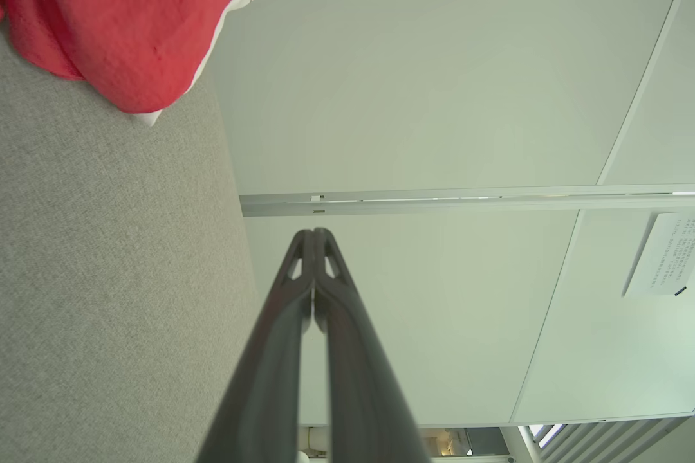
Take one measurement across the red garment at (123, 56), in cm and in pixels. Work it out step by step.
Real size ≈ 10.3 cm
Opposite edges: (23, 56), (203, 56)
Size in the image = 203 − 23 = 180 px
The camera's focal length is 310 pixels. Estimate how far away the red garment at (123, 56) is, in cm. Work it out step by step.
Distance from the camera = focal length × real size / size in the image = 310 × 10.3 / 180 = 17.7 cm
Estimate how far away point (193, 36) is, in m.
0.196
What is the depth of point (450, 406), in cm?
134.8
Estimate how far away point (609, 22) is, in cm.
61.0
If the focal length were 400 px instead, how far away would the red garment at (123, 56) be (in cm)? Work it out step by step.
Distance from the camera = focal length × real size / size in the image = 400 × 10.3 / 180 = 22.9 cm
